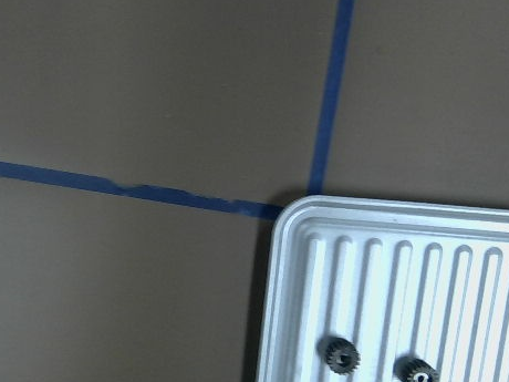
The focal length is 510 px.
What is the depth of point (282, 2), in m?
0.324
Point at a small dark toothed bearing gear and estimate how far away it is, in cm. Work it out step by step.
Position in the image: (340, 354)
Endpoints: (329, 343), (355, 369)
Apparent span = √((355 − 329)² + (369 − 343)²) = 37 px
Actual span ≈ 2.3 cm
Distance from the camera = focal length × actual span ÷ apparent span = 510 × 2.3 ÷ 37 = 31.7 cm
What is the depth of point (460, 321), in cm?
35.0
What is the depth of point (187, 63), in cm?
32.9
